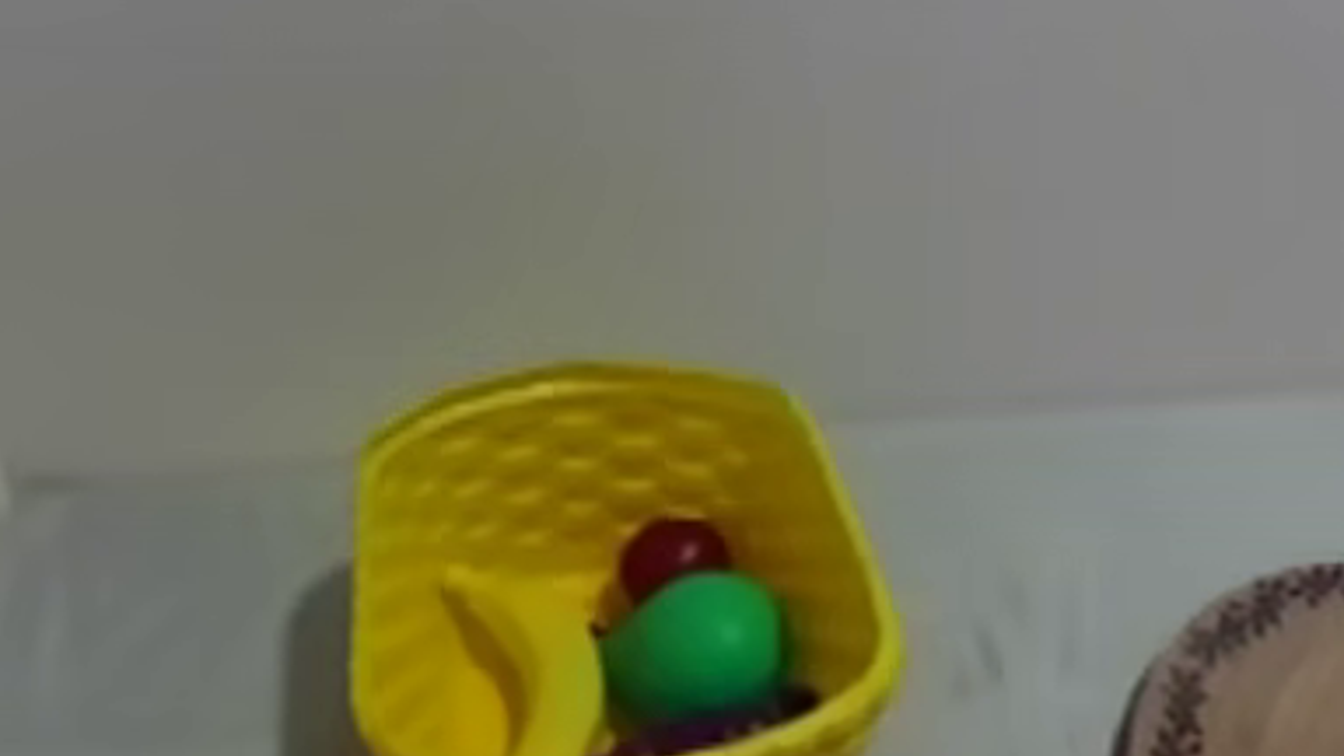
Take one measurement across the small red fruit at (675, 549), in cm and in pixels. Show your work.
True size ≈ 4.6 cm
Edges: (622, 572), (719, 532)
Apparent size = sqrt((719 - 622)^2 + (572 - 532)^2) = 105 px
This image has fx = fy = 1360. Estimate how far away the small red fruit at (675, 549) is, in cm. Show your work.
Depth = focal length * true size / apparent size = 1360 * 4.6 / 105 = 59.6 cm
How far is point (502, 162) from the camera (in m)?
0.645
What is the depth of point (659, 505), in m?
0.611
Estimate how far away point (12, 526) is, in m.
0.724
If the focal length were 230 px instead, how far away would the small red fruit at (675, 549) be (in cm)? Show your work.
Depth = focal length * true size / apparent size = 230 * 4.6 / 105 = 10.1 cm
